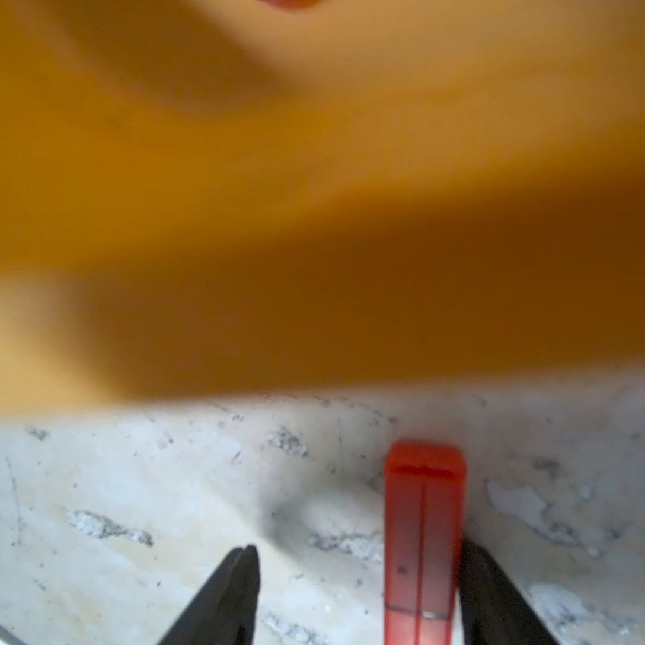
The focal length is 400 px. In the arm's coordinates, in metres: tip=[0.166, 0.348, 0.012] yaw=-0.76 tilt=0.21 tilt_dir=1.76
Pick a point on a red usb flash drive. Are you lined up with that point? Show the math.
Red usb flash drive: at (422, 550)
Going straight down, the gripper lands at: (364, 559)
Gap right in the picture ~ 0.014 m
Gap up in the picture ~ 0.015 m
Picture right, in the arm's axes = (cos(yaw), sin(yaw)) = (cos(-0.76), sin(-0.76)) = (0.725, -0.689)
Picture up, in the arm's axes = (-sin(yaw), cos(yaw)) = (0.689, 0.725)
Move = gap right * picture right + gap up * picture up = 0.014 * (0.725, -0.689) + 0.015 * (0.689, 0.725) = (0.020, 0.001) m
Target = tip + move = (0.166, 0.348) + (0.020, 0.001) = (0.186, 0.349) m
Length of the move = sqrt(0.020**2 + 0.001**2) = 0.02002 m
Lined up (within 0.02 m)? 0.02002 >= 0.02, so no
